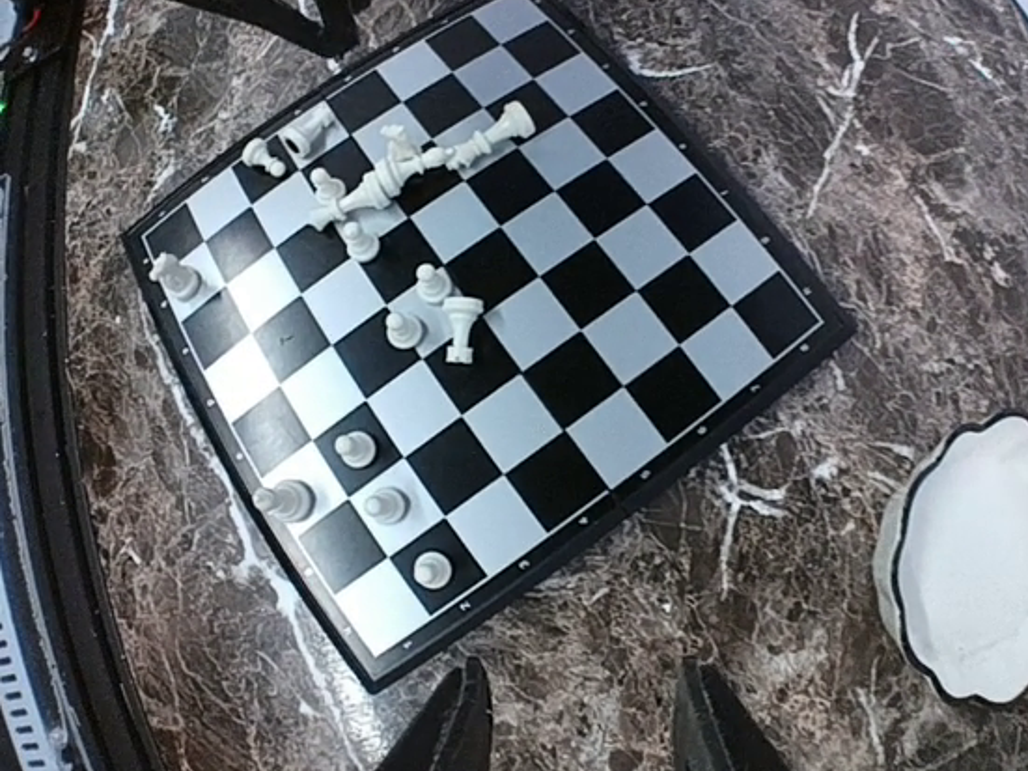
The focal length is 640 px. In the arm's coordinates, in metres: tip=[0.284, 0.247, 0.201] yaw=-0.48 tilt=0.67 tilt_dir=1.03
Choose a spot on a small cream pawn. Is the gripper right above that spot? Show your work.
Small cream pawn: at (288, 501)
Spot straight below the gripper: (563, 581)
Gap right in the image ≈ -0.120 m
Gap up in the image ≈ 0.032 m
Image right, in the arm's axes = (cos(yaw), sin(yaw)) = (cos(-0.48), sin(-0.48)) = (0.887, -0.462)
Image up, in the arm's axes = (-sin(yaw), cos(yaw)) = (0.462, 0.887)
Move = gap right · image right + gap up · image up = -0.120 · (0.887, -0.462) + 0.032 · (0.462, 0.887) = (-0.092, 0.084) m
New position = tip + move = (0.284, 0.247) + (-0.092, 0.084) = (0.192, 0.331) m
Length of the move = √((-0.092)² + 0.084²) = 0.125 m
Lined up (within 0.02 m)? 0.125 ≥ 0.02, so no
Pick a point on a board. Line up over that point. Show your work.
Board: at (653, 308)
Spot straight below the gripper: (563, 581)
Gap right in the image ≈ 0.042 m
Gap up in the image ≈ 0.121 m
Image right, in the arm's axes = (cos(yaw), sin(yaw)) = (cos(-0.48), sin(-0.48)) = (0.887, -0.462)
Image up, in the arm's axes = (-sin(yaw), cos(yaw)) = (0.462, 0.887)
Move = gap right · image right + gap up · image up = 0.042 · (0.887, -0.462) + 0.121 · (0.462, 0.887) = (0.093, 0.088) m
New position = tip + move = (0.284, 0.247) + (0.093, 0.088) = (0.377, 0.335) m
Length of the move = √(0.093² + 0.088²) = 0.128 m
Already lined up (within 0.02 m)? 0.128 ≥ 0.02, so no
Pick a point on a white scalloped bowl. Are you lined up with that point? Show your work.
White scalloped bowl: at (993, 555)
Spot straight below the gripper: (563, 581)
Gap right in the image ≈ 0.221 m
Gap up in the image ≈ -0.003 m
Image right, in the arm's axes = (cos(yaw), sin(yaw)) = (cos(-0.48), sin(-0.48)) = (0.887, -0.462)
Image up, in the arm's axes = (-sin(yaw), cos(yaw)) = (0.462, 0.887)
Move = gap right · image right + gap up · image up = 0.221 · (0.887, -0.462) + (-0.003) · (0.462, 0.887) = (0.195, -0.105) m
New position = tip + move = (0.284, 0.247) + (0.195, -0.105) = (0.479, 0.142) m
Length of the move = √(0.195² + (-0.105)²) = 0.221 m
Lined up (within 0.02 m)? 0.221 ≥ 0.02, so no
